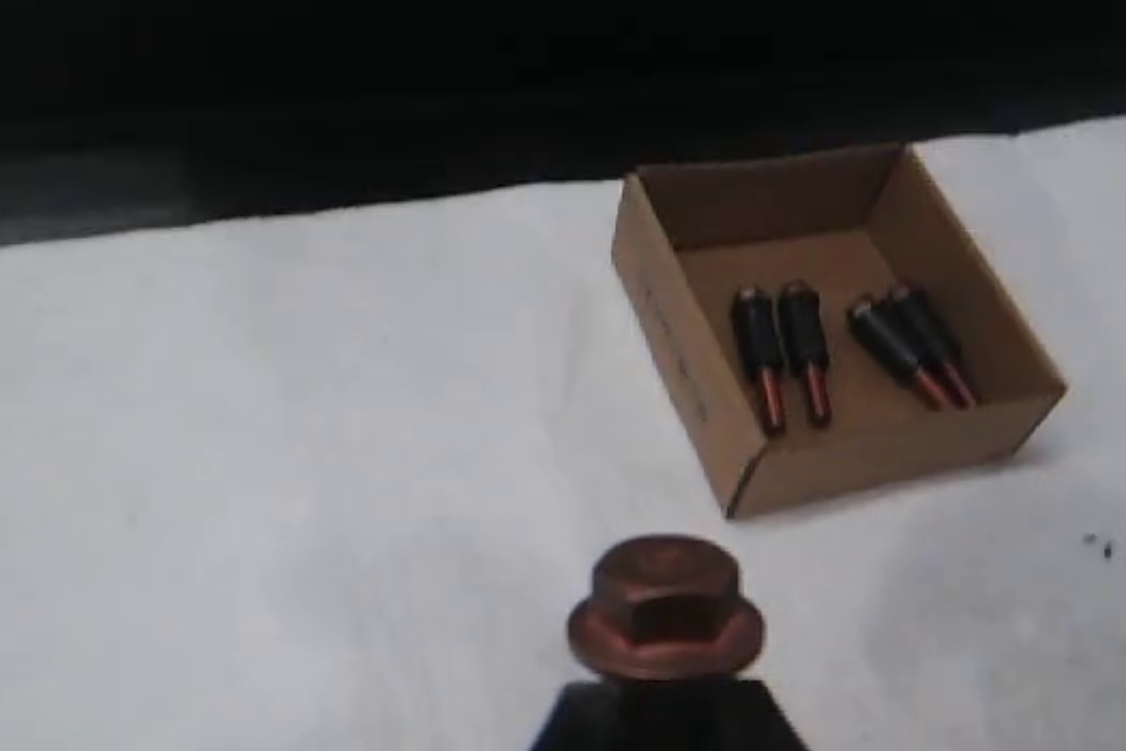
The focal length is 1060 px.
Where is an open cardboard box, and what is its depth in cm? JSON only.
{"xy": [685, 346], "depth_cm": 42.6}
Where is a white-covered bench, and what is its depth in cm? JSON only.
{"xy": [290, 539], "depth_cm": 38.3}
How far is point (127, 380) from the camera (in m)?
0.406
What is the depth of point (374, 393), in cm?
42.4
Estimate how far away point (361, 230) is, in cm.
46.9
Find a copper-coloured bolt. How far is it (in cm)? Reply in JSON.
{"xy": [668, 612], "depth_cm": 10.1}
